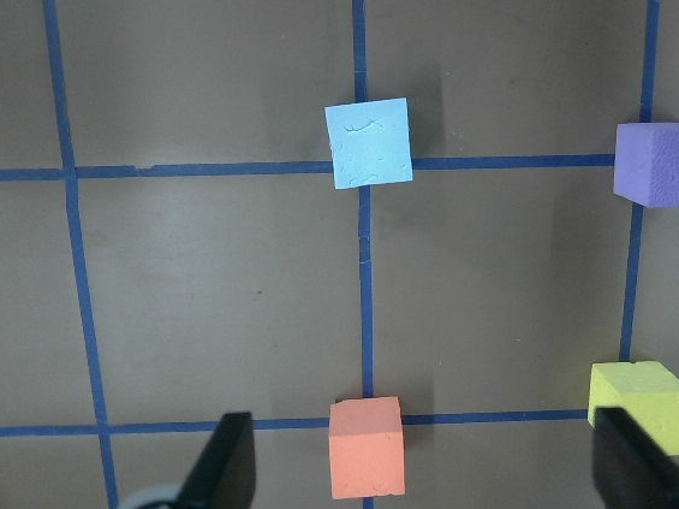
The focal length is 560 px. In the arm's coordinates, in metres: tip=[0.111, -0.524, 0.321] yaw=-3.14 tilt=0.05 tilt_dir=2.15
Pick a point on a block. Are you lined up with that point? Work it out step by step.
Block: pixel (367, 425)
Spot straight below the gripper: (382, 230)
Error right in the image ~ -0.017 m
Error up in the image ~ -0.159 m
Image right, in the arm's axes = (cos(yaw), sin(yaw)) = (cos(-3.14), sin(-3.14)) = (-1.000, -0.002)
Image up, in the arm's axes = (-sin(yaw), cos(yaw)) = (0.002, -1.000)
Move = error right * image right + error up * image up = -0.017 * (-1.000, -0.002) + (-0.159) * (0.002, -1.000) = (0.017, 0.159) m
New position = tip + move = (0.111, -0.524) + (0.017, 0.159) = (0.128, -0.365) m
Length of the move = sqrt(0.017**2 + 0.159**2) = 0.160 m
Lined up (within 0.02 m)? 0.160 >= 0.02, so no
